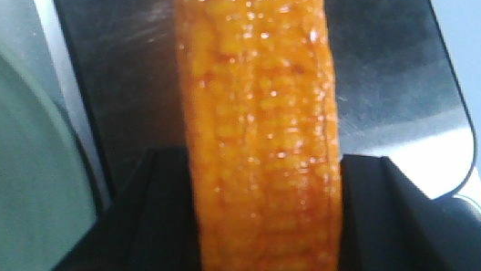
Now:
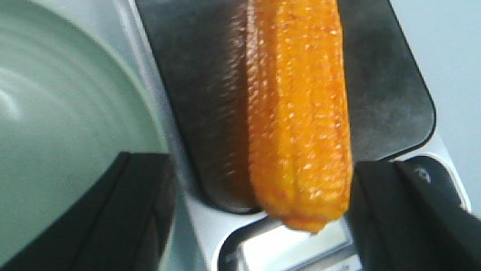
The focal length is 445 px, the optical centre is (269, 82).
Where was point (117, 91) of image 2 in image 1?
[30, 115]
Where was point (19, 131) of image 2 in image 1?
out of view
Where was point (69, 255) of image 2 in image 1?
on the gripper
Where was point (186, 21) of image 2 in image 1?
[131, 17]
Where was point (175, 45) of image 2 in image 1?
[112, 53]
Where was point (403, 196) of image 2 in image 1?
on the gripper
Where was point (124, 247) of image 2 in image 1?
on the gripper
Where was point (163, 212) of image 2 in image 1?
on the gripper
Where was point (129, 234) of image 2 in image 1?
on the gripper
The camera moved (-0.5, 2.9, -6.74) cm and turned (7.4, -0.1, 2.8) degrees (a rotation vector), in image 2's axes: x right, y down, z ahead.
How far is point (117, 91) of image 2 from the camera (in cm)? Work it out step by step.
Same point in image 1: (30, 115)
Lens distortion: small
With the camera's turn undone = (30, 115) rotated by (-7.4, 0.1, -2.8) degrees = (30, 186)
Parallax in y = 186 - 91 = 95 px
Pixels from centre = 186 - 82 = 104 px
Depth = (focal length * move down - pixels from centre * move ahead) / parallax = (445 * 2.9 - 104 * (-6.74)) / 95 = (1290.5 - (-700.96)) / 95 = 1991.46 / 95 = 21.0 cm
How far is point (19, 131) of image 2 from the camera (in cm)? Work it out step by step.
Same point in image 1: out of view, so can't triangulate
Depth by eye: about 20.6 cm
